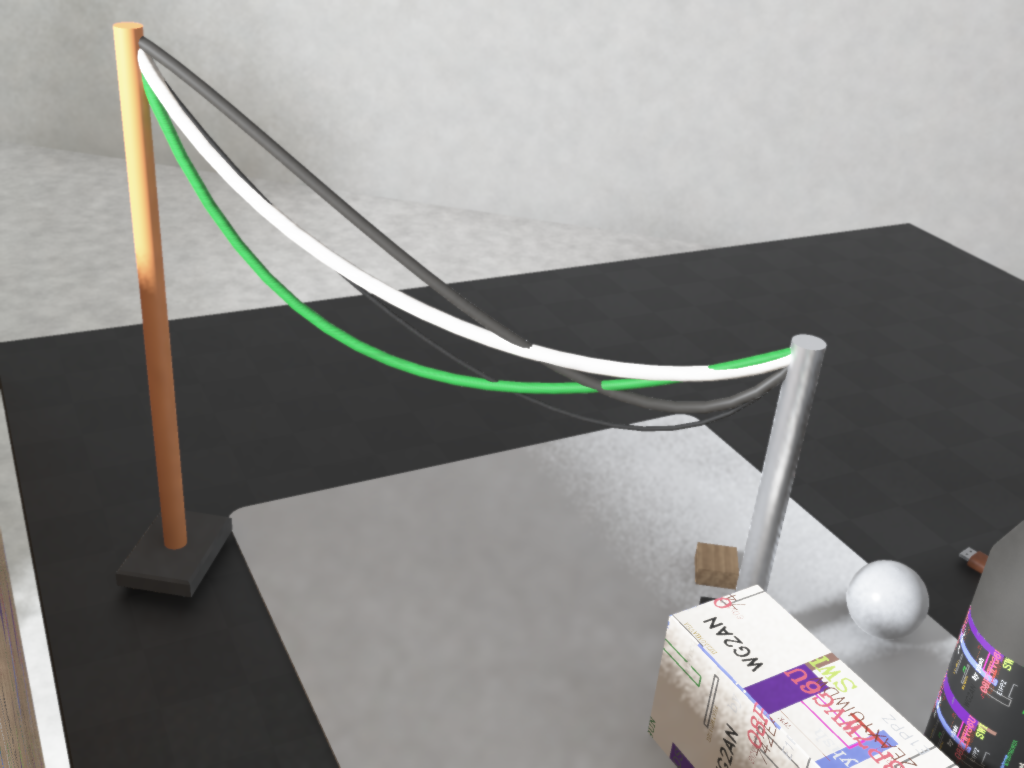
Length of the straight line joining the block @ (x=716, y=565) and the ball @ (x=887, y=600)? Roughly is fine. about 127 mm
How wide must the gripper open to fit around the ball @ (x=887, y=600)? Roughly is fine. about 55 mm
